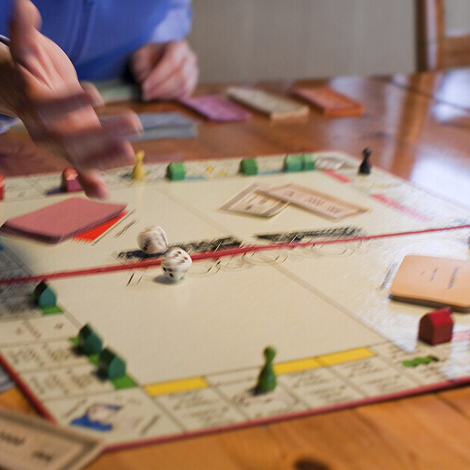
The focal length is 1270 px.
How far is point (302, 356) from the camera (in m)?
0.788
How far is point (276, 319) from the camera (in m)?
0.831
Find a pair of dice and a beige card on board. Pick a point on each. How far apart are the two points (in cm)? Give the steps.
Pair of dice: pixel (160, 246), depth ≈ 91.9 cm
Beige card on board: pixel (438, 282), depth ≈ 86.8 cm
Offset across the image ≈ 18.7 cm
Depth offset = 91.9 - 86.8 = 5.1 cm
Straight-line distance = √(offset across the image² + depth offset²) = √(18.7² + 5.1²) = 19.4 cm
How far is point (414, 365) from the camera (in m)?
0.781
